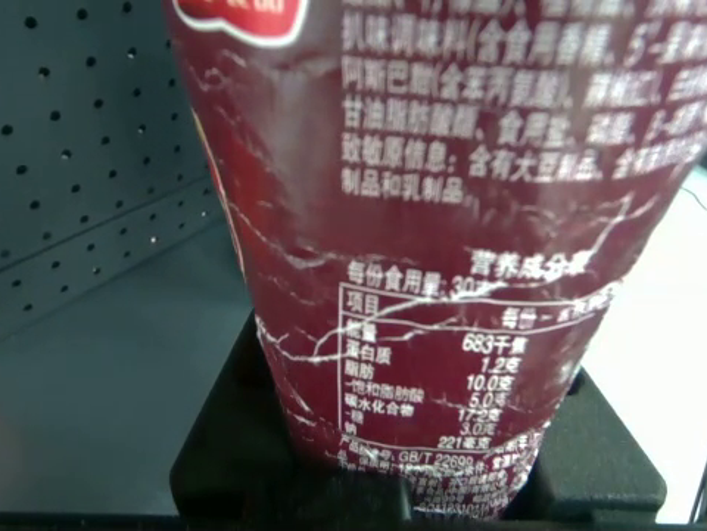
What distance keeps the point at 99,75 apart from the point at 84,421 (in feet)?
0.622

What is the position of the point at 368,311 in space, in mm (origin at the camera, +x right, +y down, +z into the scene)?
(2, 5, 48)

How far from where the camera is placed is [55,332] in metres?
0.292

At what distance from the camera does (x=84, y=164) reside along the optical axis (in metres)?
0.280

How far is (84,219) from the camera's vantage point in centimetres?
30.0

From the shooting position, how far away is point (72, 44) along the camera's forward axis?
0.243 metres

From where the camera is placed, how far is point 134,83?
281 millimetres

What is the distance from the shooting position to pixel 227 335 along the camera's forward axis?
1.081 ft

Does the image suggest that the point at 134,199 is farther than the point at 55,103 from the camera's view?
Yes

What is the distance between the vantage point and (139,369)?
0.292 m

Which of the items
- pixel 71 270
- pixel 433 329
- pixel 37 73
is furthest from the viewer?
pixel 71 270

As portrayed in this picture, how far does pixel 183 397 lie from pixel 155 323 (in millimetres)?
59

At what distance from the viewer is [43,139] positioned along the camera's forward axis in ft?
0.832

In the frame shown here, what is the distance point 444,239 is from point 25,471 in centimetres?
27.8

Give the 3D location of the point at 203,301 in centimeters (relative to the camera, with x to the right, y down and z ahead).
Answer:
(-10.7, 2.6, 34.4)

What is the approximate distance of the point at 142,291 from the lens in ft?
1.095

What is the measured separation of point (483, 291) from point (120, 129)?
29.8 cm

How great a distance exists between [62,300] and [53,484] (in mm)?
119

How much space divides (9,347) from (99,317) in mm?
51

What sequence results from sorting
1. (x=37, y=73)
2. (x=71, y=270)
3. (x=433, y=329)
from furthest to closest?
(x=71, y=270) → (x=37, y=73) → (x=433, y=329)

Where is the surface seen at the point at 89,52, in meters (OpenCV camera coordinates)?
(-0.139, -0.112, 0.251)

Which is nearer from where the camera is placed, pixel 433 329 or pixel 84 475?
pixel 433 329

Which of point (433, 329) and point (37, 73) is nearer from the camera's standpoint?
point (433, 329)
